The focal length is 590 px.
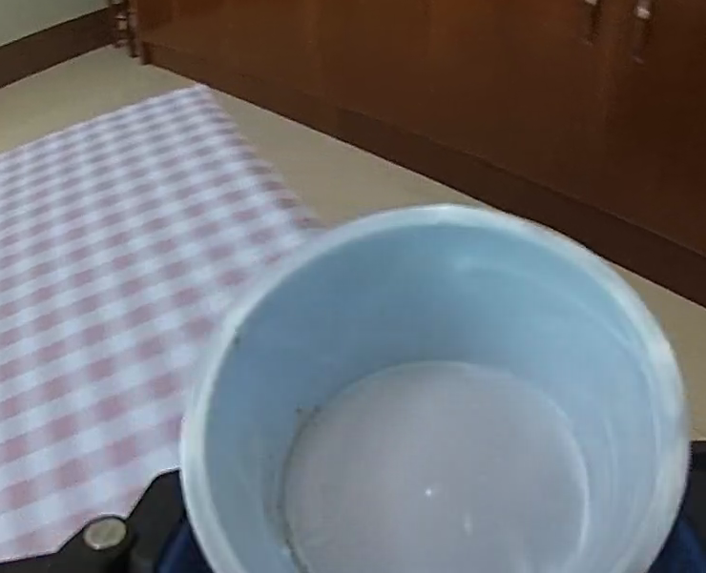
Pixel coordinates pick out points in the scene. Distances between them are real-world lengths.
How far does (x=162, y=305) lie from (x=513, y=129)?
0.878 m

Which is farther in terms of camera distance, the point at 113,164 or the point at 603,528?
the point at 113,164

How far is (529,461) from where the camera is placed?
11.6 cm

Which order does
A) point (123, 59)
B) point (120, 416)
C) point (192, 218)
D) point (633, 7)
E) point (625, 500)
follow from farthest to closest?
point (123, 59) > point (633, 7) > point (192, 218) > point (120, 416) > point (625, 500)

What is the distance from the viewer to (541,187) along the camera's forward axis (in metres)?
1.054

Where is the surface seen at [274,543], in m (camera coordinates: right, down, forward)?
(-0.016, 0.049, 0.103)

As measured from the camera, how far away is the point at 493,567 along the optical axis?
0.106m

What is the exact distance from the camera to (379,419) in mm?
126

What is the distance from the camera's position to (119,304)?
32.0 cm

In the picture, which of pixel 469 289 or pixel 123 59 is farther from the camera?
pixel 123 59

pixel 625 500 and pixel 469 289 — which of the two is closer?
pixel 625 500

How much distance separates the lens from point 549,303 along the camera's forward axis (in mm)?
111

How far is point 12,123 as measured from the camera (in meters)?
1.832

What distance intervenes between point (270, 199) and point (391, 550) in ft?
1.014

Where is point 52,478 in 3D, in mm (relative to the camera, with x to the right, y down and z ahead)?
(-139, 87, 232)

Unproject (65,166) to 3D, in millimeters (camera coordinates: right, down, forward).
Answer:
(-261, -103, 471)

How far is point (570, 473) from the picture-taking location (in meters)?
0.112

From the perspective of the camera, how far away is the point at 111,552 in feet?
0.259

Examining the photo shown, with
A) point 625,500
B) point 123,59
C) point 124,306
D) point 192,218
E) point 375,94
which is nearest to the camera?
point 625,500

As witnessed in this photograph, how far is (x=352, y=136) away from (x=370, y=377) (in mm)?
1341

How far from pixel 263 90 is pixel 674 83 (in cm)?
116.7

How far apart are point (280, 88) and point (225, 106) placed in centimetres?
25.0

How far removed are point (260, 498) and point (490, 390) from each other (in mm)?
56
